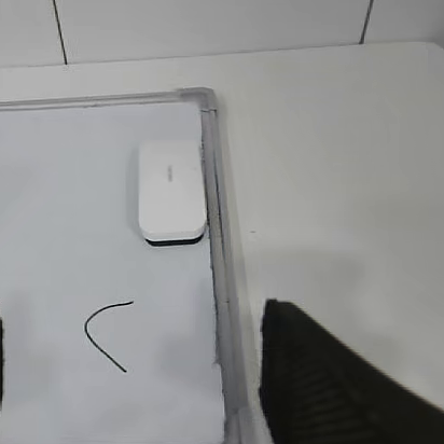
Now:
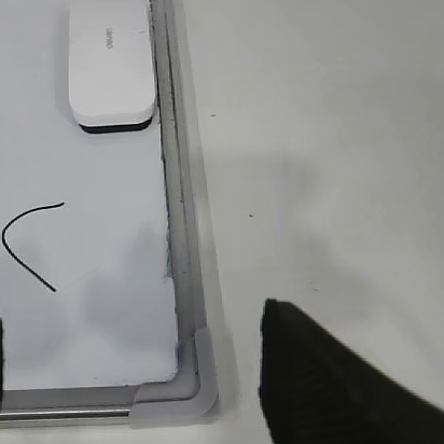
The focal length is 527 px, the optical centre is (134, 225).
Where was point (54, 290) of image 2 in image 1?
[125, 371]
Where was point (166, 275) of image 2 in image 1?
[215, 362]
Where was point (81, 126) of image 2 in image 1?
[147, 241]
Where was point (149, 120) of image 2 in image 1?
[200, 236]
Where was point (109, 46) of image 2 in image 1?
[170, 180]
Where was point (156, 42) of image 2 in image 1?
[207, 174]
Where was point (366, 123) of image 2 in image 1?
[382, 240]
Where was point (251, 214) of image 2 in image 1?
hidden
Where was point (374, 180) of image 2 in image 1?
[389, 288]
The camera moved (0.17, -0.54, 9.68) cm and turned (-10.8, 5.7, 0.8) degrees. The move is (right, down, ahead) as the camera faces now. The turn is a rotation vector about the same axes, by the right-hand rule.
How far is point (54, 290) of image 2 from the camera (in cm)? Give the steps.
Same point in image 1: (125, 371)
Lens distortion: small
Corrected for the turn = (125, 371) rotated by (10.8, -5.7, -0.8) degrees = (75, 269)
Disparity in x = 75 - 54 = 21 px
Pixels from centre = 75 - 134 = -59 px
Depth = (focal length * move right - pixels from centre * move ahead) / disparity = (527 * 0.17 - (-59) * 9.68) / 21 = (89.59 - (-571.12)) / 21 = 660.71 / 21 = 31.5 cm
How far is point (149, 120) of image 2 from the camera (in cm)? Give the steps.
Same point in image 1: (200, 236)
Lens distortion: small
Corrected for the turn = (200, 236) rotated by (10.8, -5.7, -0.8) degrees = (147, 135)
Disparity in y = 135 - 120 = 15 px
Pixels from centre = 135 - 225 = -90 px
Depth = (focal length * move down - pixels from centre * move ahead) / disparity = (527 * (-0.54) - (-90) * 9.68) / 15 = (-284.58 - (-871.2)) / 15 = 586.62 / 15 = 39.1 cm
